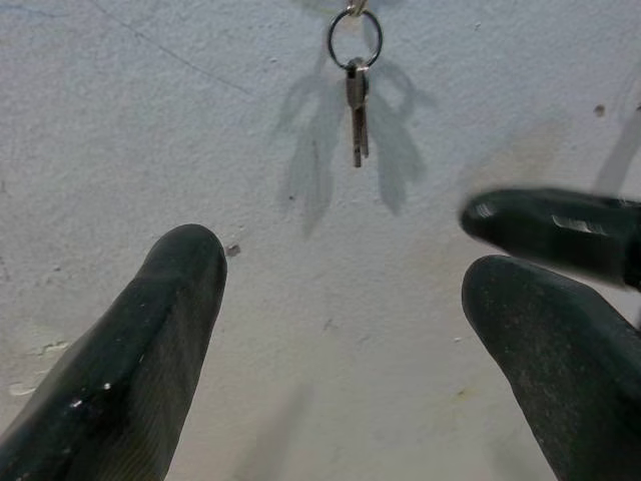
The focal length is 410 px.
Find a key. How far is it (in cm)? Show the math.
Location: (357, 69)
Edges: (357, 58), (357, 167)
Span in the image = 167 - 58 = 109 px
Actual span ≈ 5.3 cm
Distance = focal length × actual span / span in the image = 410 × 5.3 / 109 = 19.9 cm
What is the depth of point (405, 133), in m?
0.213
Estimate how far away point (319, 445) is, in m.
0.303
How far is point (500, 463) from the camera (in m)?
0.370
